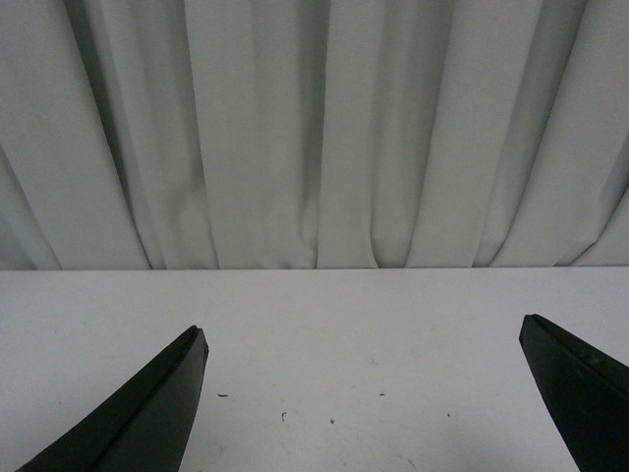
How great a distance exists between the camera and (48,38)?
396mm

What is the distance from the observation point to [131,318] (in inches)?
19.43

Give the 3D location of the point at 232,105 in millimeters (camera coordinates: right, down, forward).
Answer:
(-89, -146, 423)

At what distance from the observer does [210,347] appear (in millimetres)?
451

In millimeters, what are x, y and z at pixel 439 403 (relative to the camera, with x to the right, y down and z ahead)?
(123, 161, 383)

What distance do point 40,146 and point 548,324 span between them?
542 millimetres

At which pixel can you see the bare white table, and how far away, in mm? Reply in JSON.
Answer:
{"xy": [354, 374], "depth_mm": 416}

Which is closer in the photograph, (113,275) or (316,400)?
(316,400)

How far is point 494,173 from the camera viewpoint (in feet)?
1.504

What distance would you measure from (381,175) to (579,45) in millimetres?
236

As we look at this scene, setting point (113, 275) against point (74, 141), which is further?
point (113, 275)

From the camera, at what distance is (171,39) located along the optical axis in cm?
40.3

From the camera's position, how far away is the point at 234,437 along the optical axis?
0.353m

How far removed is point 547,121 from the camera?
1.433 ft

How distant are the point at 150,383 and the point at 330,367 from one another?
36.8 cm

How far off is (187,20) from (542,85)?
1.233 ft

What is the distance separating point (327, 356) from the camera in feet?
1.435

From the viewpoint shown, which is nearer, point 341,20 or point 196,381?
point 196,381
